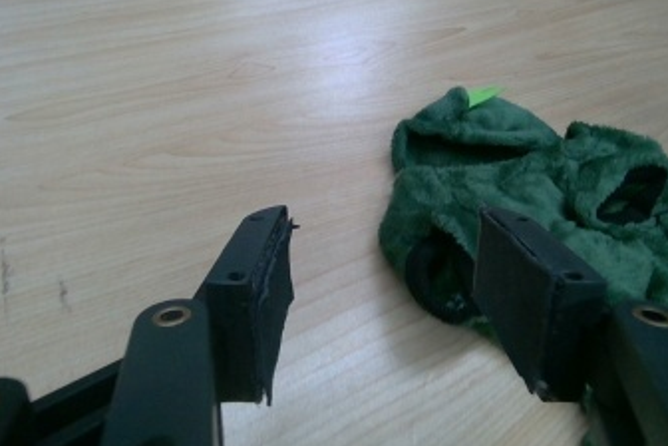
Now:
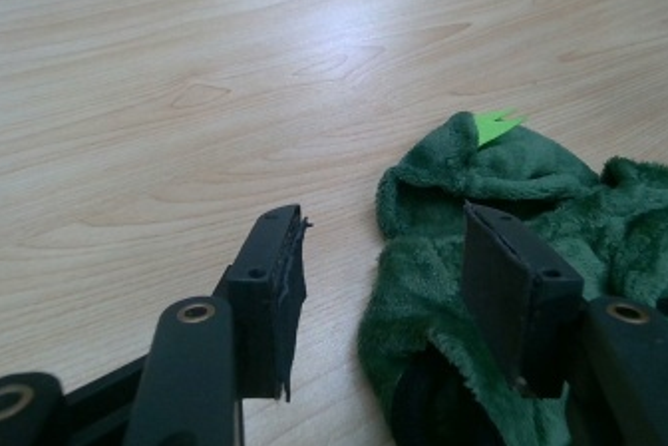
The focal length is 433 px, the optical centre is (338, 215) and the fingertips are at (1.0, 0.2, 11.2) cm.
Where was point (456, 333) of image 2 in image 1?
[451, 213]
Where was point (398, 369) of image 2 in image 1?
[410, 244]
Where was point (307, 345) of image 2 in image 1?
[329, 245]
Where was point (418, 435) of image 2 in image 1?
[424, 282]
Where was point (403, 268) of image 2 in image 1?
[412, 186]
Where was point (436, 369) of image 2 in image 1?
[436, 242]
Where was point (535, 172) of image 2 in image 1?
[512, 126]
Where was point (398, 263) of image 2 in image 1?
[409, 183]
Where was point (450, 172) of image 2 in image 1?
[447, 124]
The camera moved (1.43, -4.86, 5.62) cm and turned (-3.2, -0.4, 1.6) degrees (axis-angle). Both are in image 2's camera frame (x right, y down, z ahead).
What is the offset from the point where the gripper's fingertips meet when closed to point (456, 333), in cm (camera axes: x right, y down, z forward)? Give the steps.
In image 1: (451, 213)
Lens distortion: small
Corrected for the turn = (451, 213) rotated by (3.2, 0.4, -1.6) degrees = (454, 186)
Parallax in y = 186 − 333 = -147 px
Pixels from centre = 186 − 215 = -29 px
Depth = (focal length × move down − pixels from centre × move ahead) ÷ parallax = (433 × (-4.86) − (-29) × 5.62) ÷ (-147) = (-2104.38 − (-162.98)) ÷ (-147) = -1941.4 ÷ (-147) = 13.2 cm
Right of the camera = (x − centre x) × depth ÷ focal length = (456 − 338) × 13.2 ÷ 433 = 3.6 cm
Down from the camera = (y − centre y) × depth ÷ focal length = (333 − 215) × 13.2 ÷ 433 = 3.6 cm
Offset = (right, down, depth) − fingertips = (3.6, 3.6, 13.2) − (1.0, 0.2, 11.2) = (2.6, 3.4, 2.0) cm
Between the fingers? no
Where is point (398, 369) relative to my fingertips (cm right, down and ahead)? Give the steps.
In image 1: (410, 244)
Lens distortion: small
Corrected for the turn = (410, 244) rotated by (3.2, 0.4, -1.6) degrees = (413, 218)
Parallax in y = 218 − 369 = -151 px
Pixels from centre = 218 − 215 = 3 px
Depth = (focal length × move down − pixels from centre × move ahead) ÷ parallax = (433 × (-4.86) − 3 × 5.62) ÷ (-151) = (-2104.38 − 16.86) ÷ (-151) = -2121.24 ÷ (-151) = 14.0 cm
Right of the camera = (x − centre x) × depth ÷ focal length = (398 − 338) × 14.0 ÷ 433 = 1.9 cm
Down from the camera = (y − centre y) × depth ÷ focal length = (369 − 215) × 14.0 ÷ 433 = 5.0 cm
Offset = (right, down, depth) − fingertips = (1.9, 5.0, 14.0) − (1.0, 0.2, 11.2) = (0.9, 4.8, 2.8) cm
Between the fingers? no
